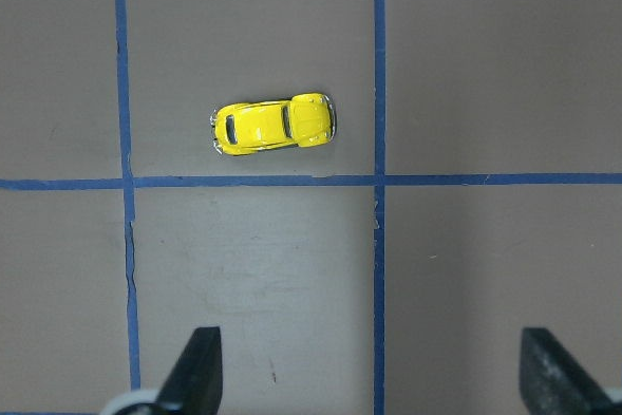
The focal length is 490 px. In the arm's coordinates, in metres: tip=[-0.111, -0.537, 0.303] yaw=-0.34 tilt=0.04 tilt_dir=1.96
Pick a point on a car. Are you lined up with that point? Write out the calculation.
Car: at (299, 121)
Where the gripper would land: (352, 200)
Error right in the image ≈ -0.047 m
Error up in the image ≈ 0.075 m
Image right, in the arm's axes = (cos(yaw), sin(yaw)) = (cos(-0.34), sin(-0.34)) = (0.943, -0.333)
Image up, in the arm's axes = (-sin(yaw), cos(yaw)) = (0.333, 0.943)
Move = error right × image right + error up × image up = -0.047 × (0.943, -0.333) + 0.075 × (0.333, 0.943) = (-0.019, 0.086) m
Goal = tip + move = (-0.111, -0.537) + (-0.019, 0.086) = (-0.130, -0.451) m
Distance to move = √((-0.019)² + 0.086²) = 0.088 m
Lined up (within 0.02 m)? 0.088 ≥ 0.02, so no
